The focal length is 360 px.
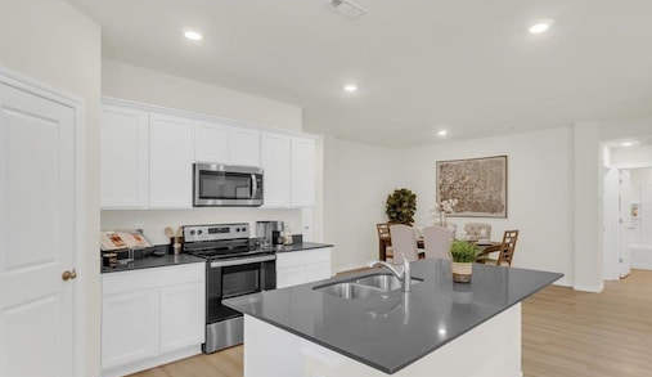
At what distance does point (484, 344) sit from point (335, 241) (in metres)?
4.83

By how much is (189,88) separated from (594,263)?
6265 mm

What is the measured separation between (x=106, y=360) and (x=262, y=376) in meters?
1.73

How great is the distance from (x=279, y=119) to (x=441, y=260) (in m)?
2.70

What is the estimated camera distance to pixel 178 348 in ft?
10.5

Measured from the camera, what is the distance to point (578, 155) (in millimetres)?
5568

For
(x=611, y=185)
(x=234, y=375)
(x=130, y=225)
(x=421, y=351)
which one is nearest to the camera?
(x=421, y=351)

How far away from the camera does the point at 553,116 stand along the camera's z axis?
17.1 ft

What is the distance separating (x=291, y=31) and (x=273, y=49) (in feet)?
1.24

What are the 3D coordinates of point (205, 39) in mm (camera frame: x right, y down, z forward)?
(-955, -1187, 2985)

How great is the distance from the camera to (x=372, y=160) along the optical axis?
25.9 ft

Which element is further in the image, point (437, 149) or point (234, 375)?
point (437, 149)

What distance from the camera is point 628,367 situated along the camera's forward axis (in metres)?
2.87

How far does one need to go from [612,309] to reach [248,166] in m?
5.06

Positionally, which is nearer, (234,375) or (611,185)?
(234,375)

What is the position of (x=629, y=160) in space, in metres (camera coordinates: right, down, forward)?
(5.76, -0.54, 6.44)

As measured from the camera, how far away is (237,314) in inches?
141

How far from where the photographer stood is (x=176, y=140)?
3.56 meters

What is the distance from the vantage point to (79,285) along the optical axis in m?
2.59

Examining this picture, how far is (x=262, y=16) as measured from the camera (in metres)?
2.61

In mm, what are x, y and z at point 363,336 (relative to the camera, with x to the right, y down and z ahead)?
(154, 601, 1422)

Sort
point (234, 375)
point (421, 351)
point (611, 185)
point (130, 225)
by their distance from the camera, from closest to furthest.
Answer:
point (421, 351)
point (234, 375)
point (130, 225)
point (611, 185)
